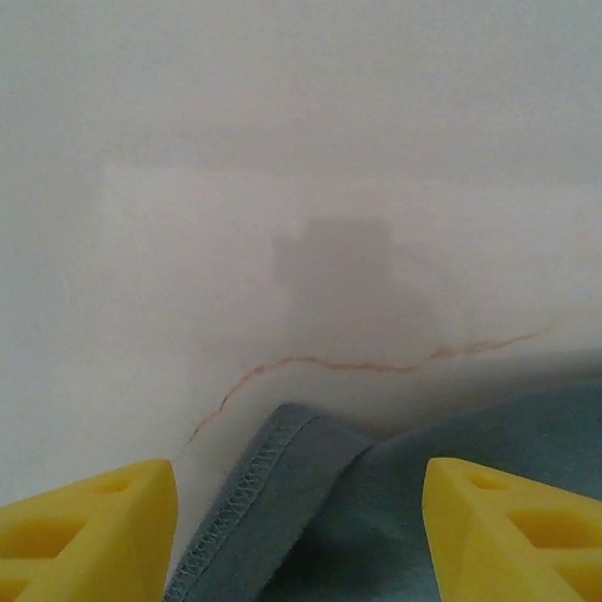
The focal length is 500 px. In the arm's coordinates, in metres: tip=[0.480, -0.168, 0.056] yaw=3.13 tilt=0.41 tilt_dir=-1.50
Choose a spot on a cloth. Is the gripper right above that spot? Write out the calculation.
Cloth: at (322, 526)
Going straight down, the gripper lands at: (303, 442)
Error right in the picture ≈ 0.005 m
Error up in the picture ≈ -0.021 m
Picture right, in the arm's axes = (cos(yaw), sin(yaw)) = (cos(3.13), sin(3.13)) = (-1.000, 0.012)
Picture up, in the arm's axes = (-sin(yaw), cos(yaw)) = (-0.012, -1.000)
Move = error right × picture right + error up × picture up = 0.005 × (-1.000, 0.012) + (-0.021) × (-0.012, -1.000) = (-0.005, 0.021) m
Goal = tip + move = (0.480, -0.168) + (-0.005, 0.021) = (0.475, -0.147) m
Distance to move = √((-0.005)² + 0.021²) = 0.022 m
Lined up (within 0.02 m)? 0.022 ≥ 0.02, so no
